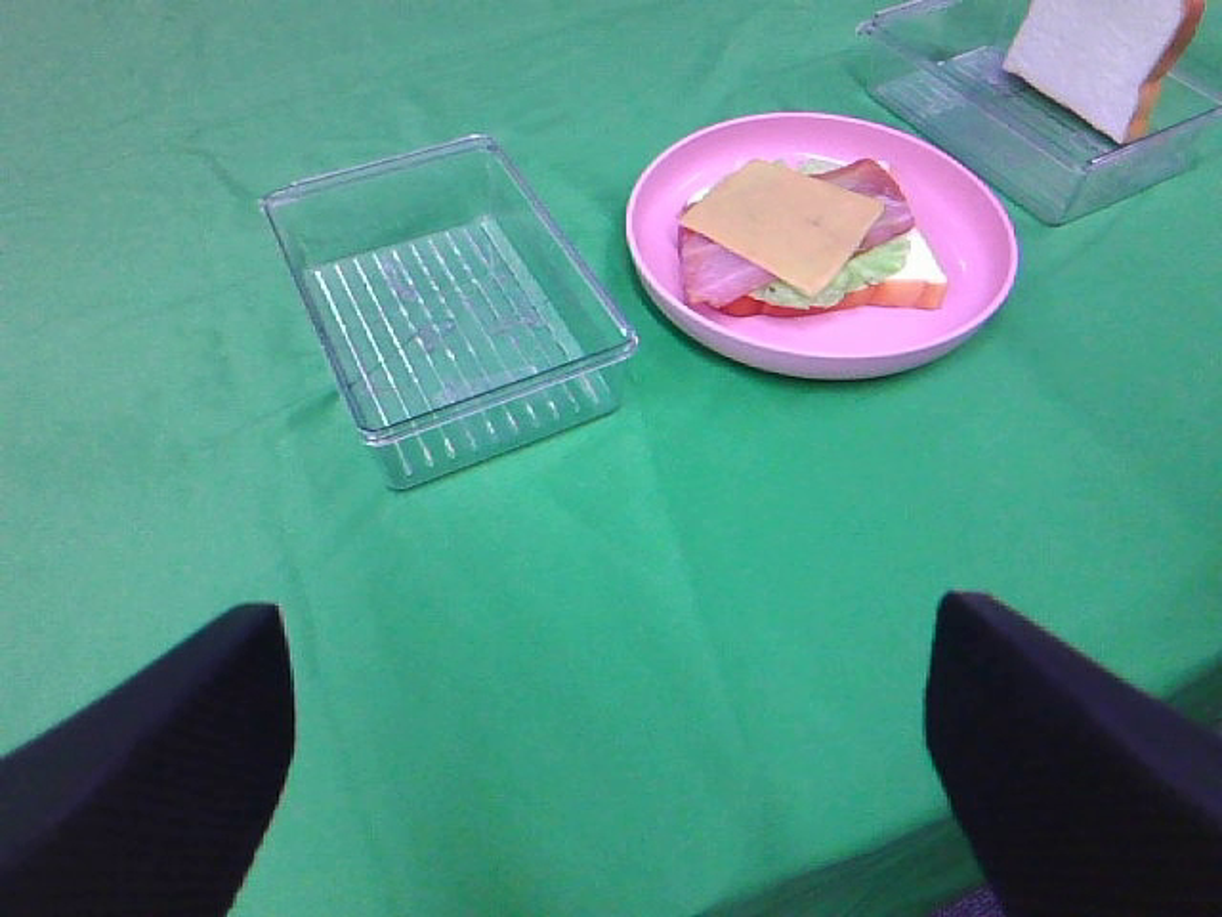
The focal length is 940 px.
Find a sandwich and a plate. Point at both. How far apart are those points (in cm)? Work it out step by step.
Sandwich: at (821, 237), depth: about 51.2 cm
Plate: at (863, 342), depth: about 49.7 cm
Offset in the image plane: about 6.1 cm
Depth offset = 51.2 - 49.7 = 1.5 cm
Distance = sqrt(offset in the image plane^2 + depth offset^2) = sqrt(6.1^2 + 1.5^2) = 6.3 cm
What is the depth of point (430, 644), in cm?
38.9
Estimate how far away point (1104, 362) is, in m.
0.496
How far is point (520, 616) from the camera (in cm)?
39.8
